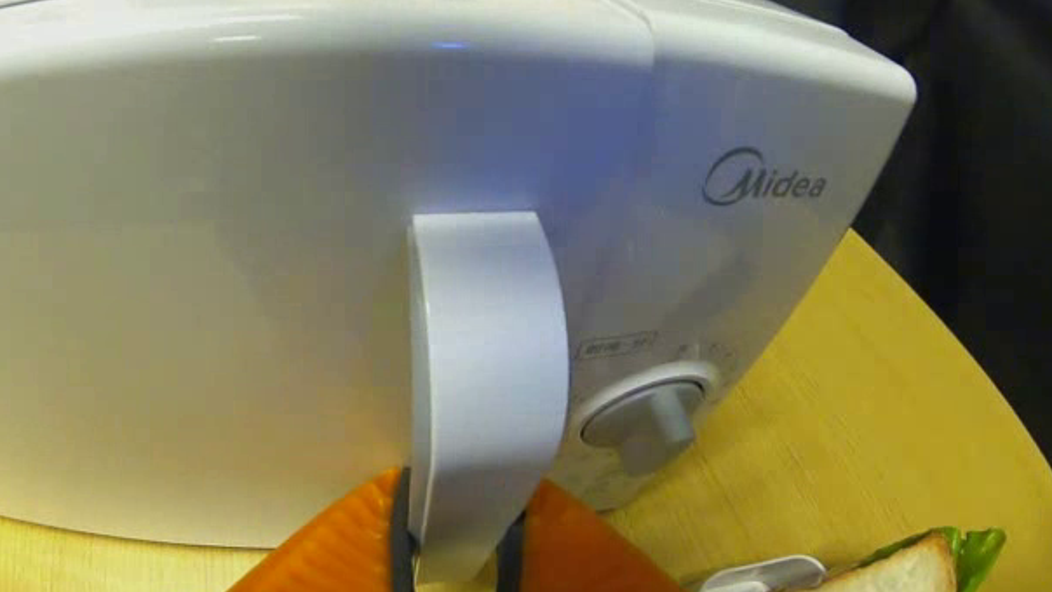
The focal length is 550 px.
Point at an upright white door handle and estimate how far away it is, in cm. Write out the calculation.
Location: (483, 375)
Opposite edges: (414, 394), (569, 395)
Apparent size = √((569 - 414)² + (395 - 394)²) = 155 px
Actual size ≈ 2.1 cm
Depth = focal length × actual size / apparent size = 550 × 2.1 / 155 = 7.5 cm
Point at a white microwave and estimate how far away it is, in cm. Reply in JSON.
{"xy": [180, 197], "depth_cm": 7.6}
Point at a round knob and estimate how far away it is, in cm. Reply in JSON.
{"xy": [647, 415], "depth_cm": 12.6}
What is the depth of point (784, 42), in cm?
7.5
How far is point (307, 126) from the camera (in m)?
0.07
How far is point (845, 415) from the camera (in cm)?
27.7
